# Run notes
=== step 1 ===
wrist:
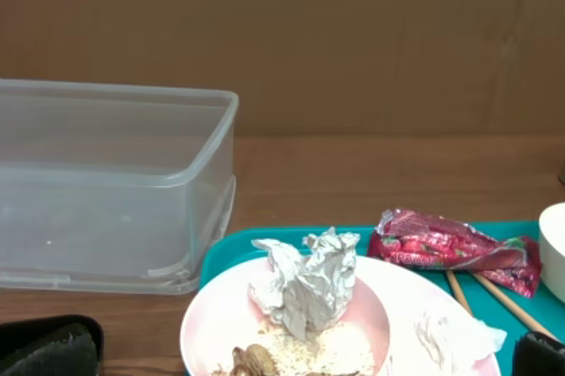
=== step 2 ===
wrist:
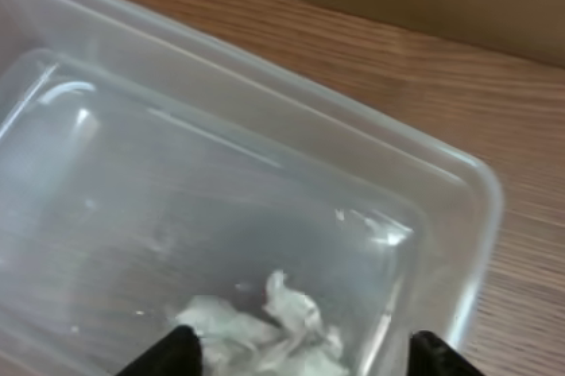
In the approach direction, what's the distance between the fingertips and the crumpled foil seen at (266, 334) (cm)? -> 12.9 centimeters
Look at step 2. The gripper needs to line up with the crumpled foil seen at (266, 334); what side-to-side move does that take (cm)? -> Left by 2.4 centimeters
